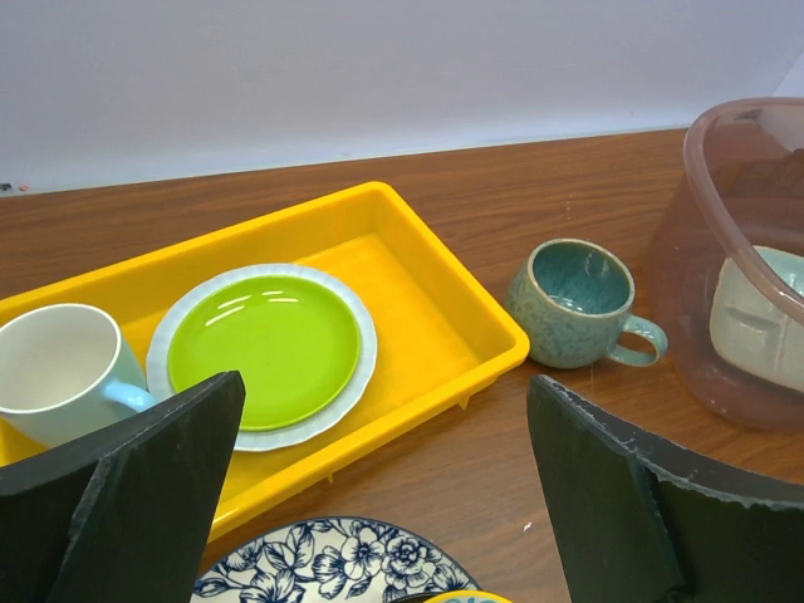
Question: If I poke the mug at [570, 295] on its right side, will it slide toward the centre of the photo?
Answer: yes

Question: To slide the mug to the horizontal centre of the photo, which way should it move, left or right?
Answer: left

